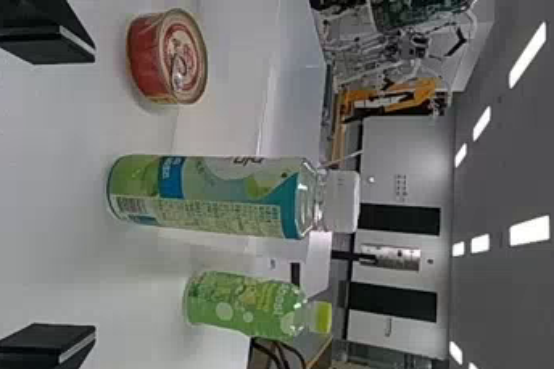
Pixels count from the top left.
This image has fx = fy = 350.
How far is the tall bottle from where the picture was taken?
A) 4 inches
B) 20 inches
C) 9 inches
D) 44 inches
C)
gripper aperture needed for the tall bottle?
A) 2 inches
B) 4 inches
A)
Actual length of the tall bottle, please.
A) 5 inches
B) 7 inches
B)
